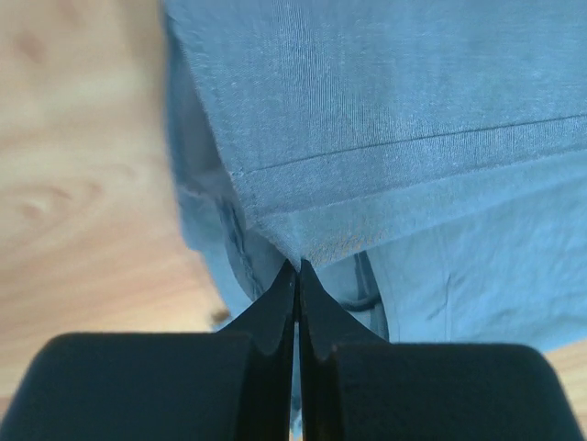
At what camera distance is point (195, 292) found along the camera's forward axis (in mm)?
207

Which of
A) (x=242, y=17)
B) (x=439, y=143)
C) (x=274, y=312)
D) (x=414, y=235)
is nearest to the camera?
(x=274, y=312)

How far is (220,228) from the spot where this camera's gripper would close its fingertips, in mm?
53

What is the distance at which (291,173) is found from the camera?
6.66 inches

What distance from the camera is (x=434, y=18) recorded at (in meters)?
0.155

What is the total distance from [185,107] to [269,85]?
0.038m

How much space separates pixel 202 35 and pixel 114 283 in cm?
13.7

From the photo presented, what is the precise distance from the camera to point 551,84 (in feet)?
0.573

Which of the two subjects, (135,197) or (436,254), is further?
(436,254)

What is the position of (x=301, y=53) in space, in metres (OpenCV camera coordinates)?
(0.001, -0.072, 0.152)

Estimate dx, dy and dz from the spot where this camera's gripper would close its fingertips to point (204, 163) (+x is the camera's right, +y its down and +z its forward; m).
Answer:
(-0.043, -0.048, 0.018)

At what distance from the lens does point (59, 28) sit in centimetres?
14.6

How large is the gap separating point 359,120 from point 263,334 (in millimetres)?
120

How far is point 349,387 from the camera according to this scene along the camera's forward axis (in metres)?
0.031

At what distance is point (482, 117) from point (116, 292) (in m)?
0.215

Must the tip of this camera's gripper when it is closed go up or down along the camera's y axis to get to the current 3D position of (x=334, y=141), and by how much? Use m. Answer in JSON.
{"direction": "up", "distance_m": 0.059}

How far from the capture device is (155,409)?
29mm

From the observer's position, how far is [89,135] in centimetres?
16.4

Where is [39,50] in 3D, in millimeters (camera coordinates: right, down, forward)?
(-109, -72, 148)

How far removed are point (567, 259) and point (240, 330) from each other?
246mm

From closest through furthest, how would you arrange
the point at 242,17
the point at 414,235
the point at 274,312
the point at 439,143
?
the point at 274,312 → the point at 242,17 → the point at 439,143 → the point at 414,235

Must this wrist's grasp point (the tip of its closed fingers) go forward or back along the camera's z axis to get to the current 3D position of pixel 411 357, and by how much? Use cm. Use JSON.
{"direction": "back", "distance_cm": 11.7}

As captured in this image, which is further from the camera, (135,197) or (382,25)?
(135,197)

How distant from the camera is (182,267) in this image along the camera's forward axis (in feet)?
0.655

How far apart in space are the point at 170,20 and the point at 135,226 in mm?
99

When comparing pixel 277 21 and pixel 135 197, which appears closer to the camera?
pixel 277 21

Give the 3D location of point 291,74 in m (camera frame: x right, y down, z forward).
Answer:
(-0.004, -0.064, 0.155)
